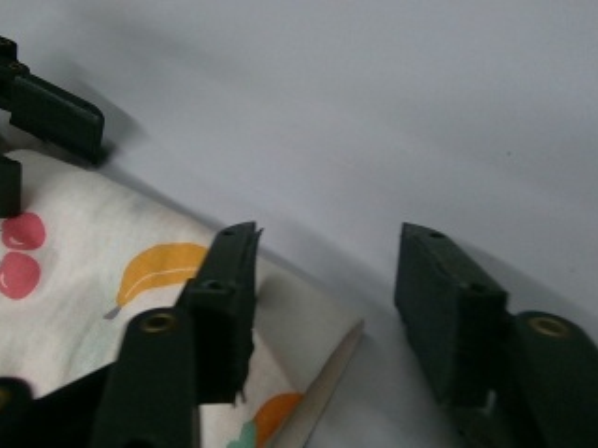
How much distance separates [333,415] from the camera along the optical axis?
0.101 m

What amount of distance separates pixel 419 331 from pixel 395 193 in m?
0.053

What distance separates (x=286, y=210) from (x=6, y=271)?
0.095m

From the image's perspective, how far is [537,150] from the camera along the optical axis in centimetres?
11.6

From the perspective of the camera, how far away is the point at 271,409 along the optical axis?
0.297 ft

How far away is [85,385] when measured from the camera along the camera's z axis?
5.9cm

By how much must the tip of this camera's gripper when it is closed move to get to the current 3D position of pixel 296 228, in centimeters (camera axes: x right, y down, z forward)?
(-0.6, -0.5, 1.6)

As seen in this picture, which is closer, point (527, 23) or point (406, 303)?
point (406, 303)

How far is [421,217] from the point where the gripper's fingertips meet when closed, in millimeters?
31

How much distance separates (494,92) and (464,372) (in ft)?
0.315

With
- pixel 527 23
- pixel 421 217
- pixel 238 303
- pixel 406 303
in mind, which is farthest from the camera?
pixel 527 23

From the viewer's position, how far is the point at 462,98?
132 millimetres

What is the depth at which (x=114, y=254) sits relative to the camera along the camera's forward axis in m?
0.126

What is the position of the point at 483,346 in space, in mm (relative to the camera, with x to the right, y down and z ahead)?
(31, 20, 68)

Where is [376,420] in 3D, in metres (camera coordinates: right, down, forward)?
(0.018, 0.047, 0.097)

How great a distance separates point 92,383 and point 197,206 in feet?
0.303

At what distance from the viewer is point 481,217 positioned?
0.112 meters

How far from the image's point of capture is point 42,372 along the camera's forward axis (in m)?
0.114

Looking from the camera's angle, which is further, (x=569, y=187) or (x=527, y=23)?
(x=527, y=23)

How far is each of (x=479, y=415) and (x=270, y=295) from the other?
56 mm

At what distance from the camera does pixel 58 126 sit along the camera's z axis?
167 millimetres

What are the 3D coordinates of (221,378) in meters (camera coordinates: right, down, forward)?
(-0.013, 0.026, 0.068)

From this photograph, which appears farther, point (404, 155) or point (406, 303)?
point (404, 155)

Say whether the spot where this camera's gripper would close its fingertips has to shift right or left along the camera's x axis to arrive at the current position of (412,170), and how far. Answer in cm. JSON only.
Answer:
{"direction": "right", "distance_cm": 2.9}

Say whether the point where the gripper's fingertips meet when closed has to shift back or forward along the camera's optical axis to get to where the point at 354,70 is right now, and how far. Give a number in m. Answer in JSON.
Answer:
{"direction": "forward", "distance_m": 0.041}

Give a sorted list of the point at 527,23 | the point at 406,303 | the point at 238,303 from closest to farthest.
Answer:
the point at 238,303 → the point at 406,303 → the point at 527,23

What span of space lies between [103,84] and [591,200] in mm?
214
